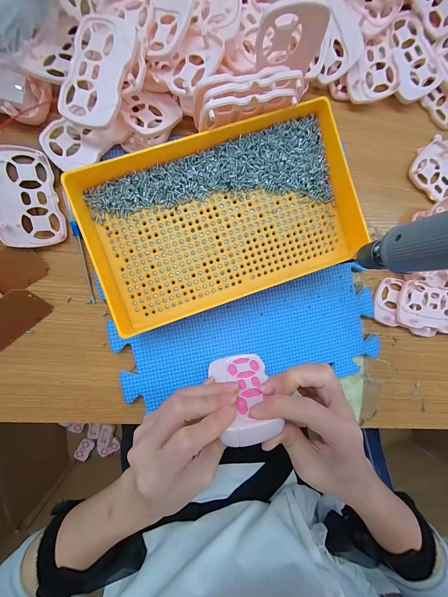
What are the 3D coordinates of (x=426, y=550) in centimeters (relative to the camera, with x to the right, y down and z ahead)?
(19.2, 24.0, 21.4)

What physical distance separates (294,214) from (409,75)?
203 millimetres

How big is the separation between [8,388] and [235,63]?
0.39 m

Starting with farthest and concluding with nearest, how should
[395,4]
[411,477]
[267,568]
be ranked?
[411,477] → [395,4] → [267,568]

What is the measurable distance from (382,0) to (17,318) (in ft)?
1.57

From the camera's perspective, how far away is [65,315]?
236mm

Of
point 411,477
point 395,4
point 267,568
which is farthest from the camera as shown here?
point 411,477

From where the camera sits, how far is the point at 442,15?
0.777 feet

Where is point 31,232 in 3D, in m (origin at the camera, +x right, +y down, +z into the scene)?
(-0.187, -0.064, 0.218)

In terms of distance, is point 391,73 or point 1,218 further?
point 391,73

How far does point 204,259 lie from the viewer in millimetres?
225

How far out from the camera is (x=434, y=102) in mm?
261

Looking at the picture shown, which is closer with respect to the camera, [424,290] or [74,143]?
[74,143]

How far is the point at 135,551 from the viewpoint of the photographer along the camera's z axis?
0.24m

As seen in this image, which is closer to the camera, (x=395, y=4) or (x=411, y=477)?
(x=395, y=4)

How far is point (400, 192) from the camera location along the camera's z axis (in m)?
0.26

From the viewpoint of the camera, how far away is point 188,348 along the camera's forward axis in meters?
0.24

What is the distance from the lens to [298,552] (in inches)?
8.24

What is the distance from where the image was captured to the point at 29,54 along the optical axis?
20.2 centimetres

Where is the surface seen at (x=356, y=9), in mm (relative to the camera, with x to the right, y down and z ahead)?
(133, -290, 226)

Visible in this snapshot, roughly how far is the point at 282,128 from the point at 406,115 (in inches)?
6.80

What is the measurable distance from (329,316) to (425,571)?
0.822ft

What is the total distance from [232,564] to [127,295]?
0.850 feet
